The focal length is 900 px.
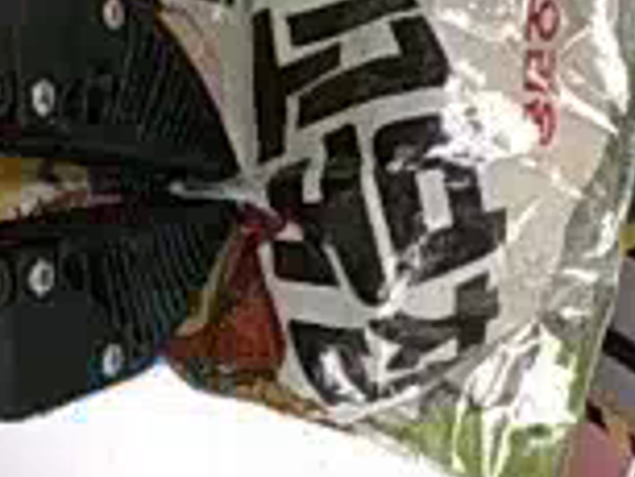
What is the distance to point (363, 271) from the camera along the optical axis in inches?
9.09

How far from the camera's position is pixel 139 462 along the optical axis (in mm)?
460

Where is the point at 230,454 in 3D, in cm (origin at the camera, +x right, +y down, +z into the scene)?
(-4.3, 11.5, 50.5)

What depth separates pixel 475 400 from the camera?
0.229 m

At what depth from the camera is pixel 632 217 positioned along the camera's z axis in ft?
8.112

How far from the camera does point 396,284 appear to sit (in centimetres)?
22.8

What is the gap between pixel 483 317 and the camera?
226 mm

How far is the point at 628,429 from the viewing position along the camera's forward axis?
2.669 metres

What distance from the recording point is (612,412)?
2703mm

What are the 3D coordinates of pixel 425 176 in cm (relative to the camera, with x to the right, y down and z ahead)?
(2.8, -1.6, 22.7)

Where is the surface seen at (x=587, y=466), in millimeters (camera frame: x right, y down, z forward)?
(1057, 901, 3447)

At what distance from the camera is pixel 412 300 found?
0.743 ft
